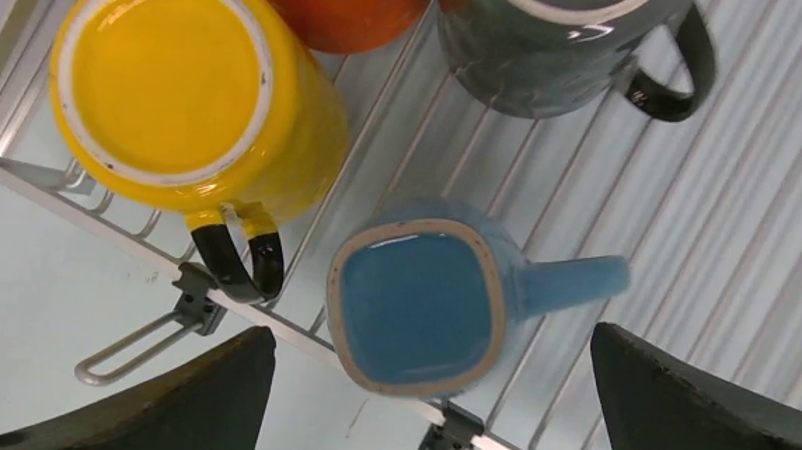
(1) Relative to the light blue mug, does the handle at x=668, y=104 belong to the background or the foreground of the shot?
Solution: The background.
(2) For the handle to come late in a sideways sweep across the picture, which side should the sweep start on, right or left?
Solution: Left.
(3) Suppose a haze effect is added that grows stronger toward the bottom of the picture; which of the light blue mug or the handle looks hazier?
Solution: The light blue mug.
(4) To tow the handle further from the centre of the photo, which side of it should the rope be tied to, right or left?
Solution: Right.
(5) Does the handle fail to be farther from the camera than the light blue mug?
Solution: No.
(6) If something is placed just right of the yellow cup in the picture, is it on the side of the yellow cup that faces the light blue mug?
Solution: Yes.
